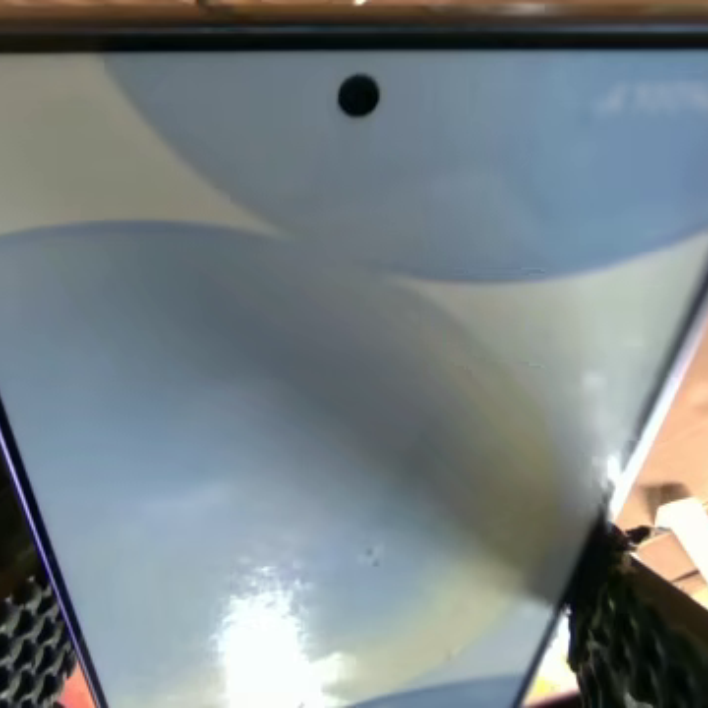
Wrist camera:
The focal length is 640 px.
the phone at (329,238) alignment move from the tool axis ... right by 0.4 centimeters, up by 5.5 centimeters
